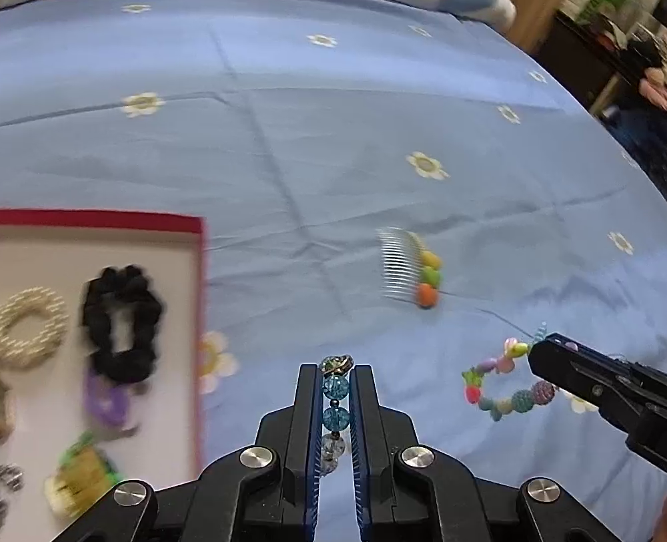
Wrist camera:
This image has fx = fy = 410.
<question>depth check: point <218, 449> beyond point <362, 183>?</question>
<answer>no</answer>
<question>Tell me the distance from the camera to point <155, 434>. Give it in millimeters. Leave out the unit.</question>
<answer>215</answer>
<question>Which is farther away in this picture, point <583, 199> or point <613, 150>?</question>
<answer>point <613, 150></answer>
<question>Does point <307, 74> appear closer to the camera than point <358, 358> in this picture?</question>
<answer>no</answer>
